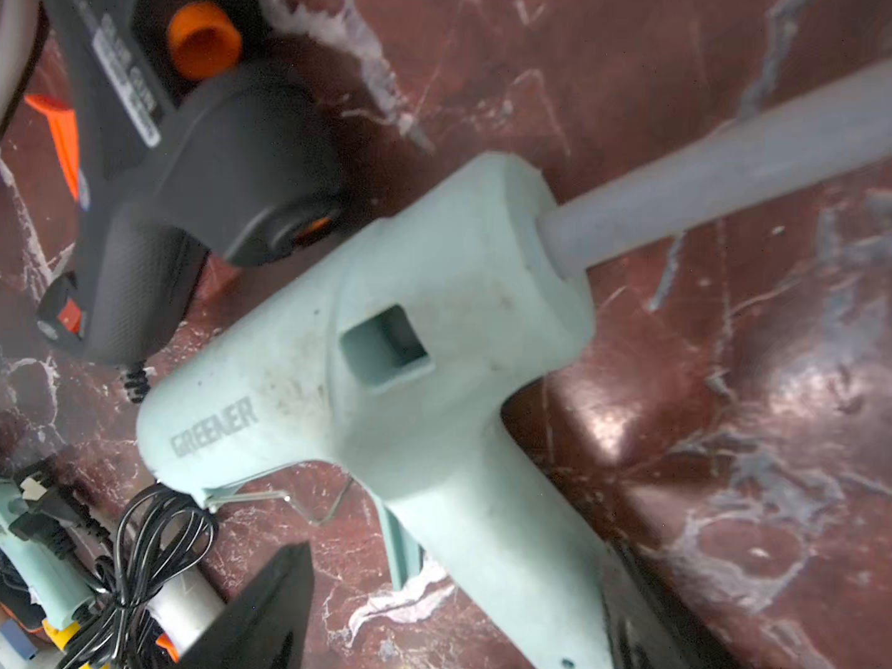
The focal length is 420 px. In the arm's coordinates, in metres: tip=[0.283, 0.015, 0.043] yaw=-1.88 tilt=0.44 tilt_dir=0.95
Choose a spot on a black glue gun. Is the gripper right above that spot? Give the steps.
Black glue gun: at (174, 185)
Where the gripper would land: (458, 557)
Error right in the image: about -0.076 m
Error up in the image: about 0.076 m
Image right, in the arm's axes = (cos(yaw), sin(yaw)) = (cos(-1.88), sin(-1.88)) = (-0.304, -0.953)
Image up, in the arm's axes = (-sin(yaw), cos(yaw)) = (0.953, -0.304)
Move = error right * image right + error up * image up = -0.076 * (-0.304, -0.953) + 0.076 * (0.953, -0.304) = (0.096, 0.049) m
Goal = tip + move = (0.283, 0.015) + (0.096, 0.049) = (0.379, 0.064) m
Distance to move = sqrt(0.096^2 + 0.049^2) = 0.108 m
Lined up (within 0.02 m)? 0.108 >= 0.02, so no
